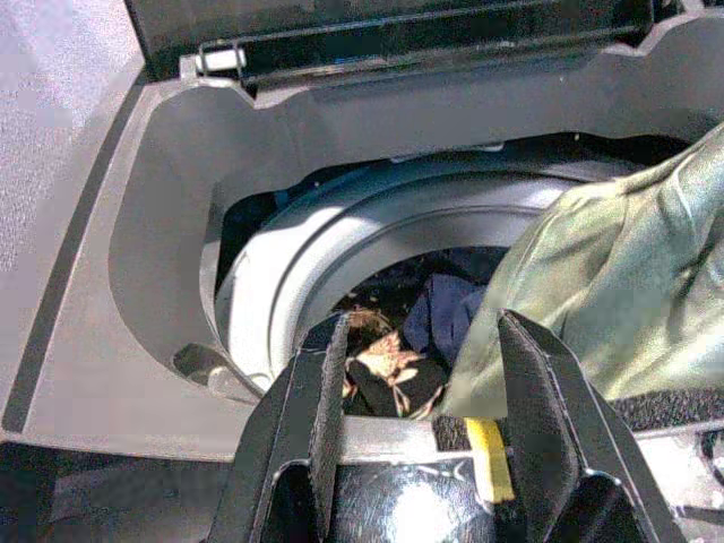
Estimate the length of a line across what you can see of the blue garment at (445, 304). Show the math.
Actual size ≈ 10.4 cm
Edges: (424, 353), (458, 277)
Size in the image = √((458 - 424)² + (353 - 277)²) = 83 px
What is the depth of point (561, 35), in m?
0.34
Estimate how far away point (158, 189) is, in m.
0.24
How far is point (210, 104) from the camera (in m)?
0.30
